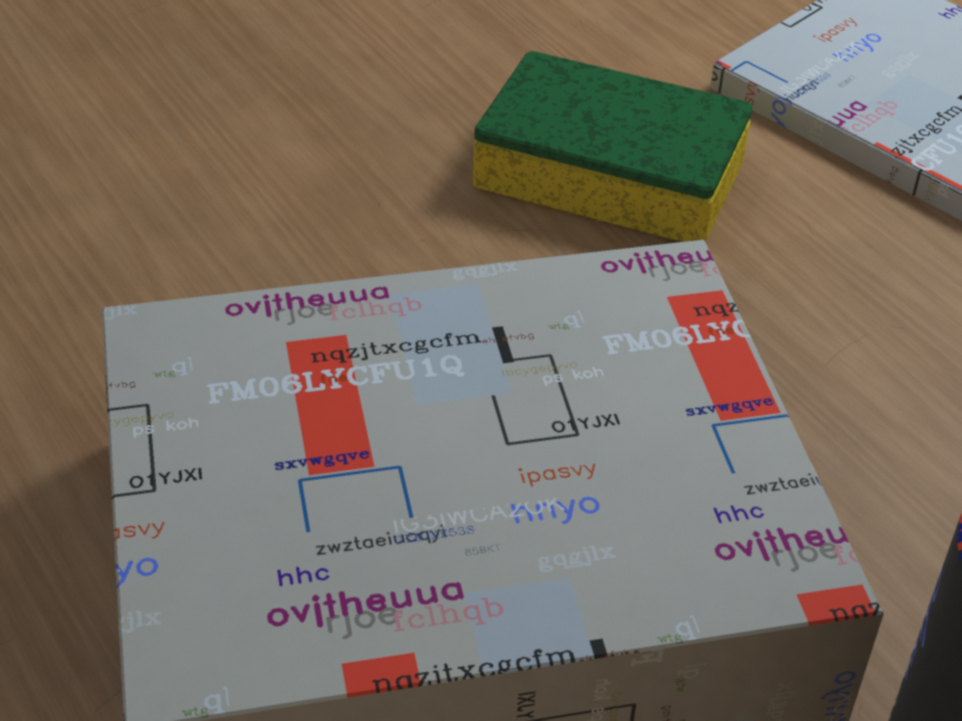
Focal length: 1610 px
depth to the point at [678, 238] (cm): 65
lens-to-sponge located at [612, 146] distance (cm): 65
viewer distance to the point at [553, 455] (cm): 48
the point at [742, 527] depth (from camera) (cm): 46
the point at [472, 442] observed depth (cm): 48
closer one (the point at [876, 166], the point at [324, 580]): point at [324, 580]
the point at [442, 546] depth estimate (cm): 45
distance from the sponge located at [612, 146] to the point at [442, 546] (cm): 25
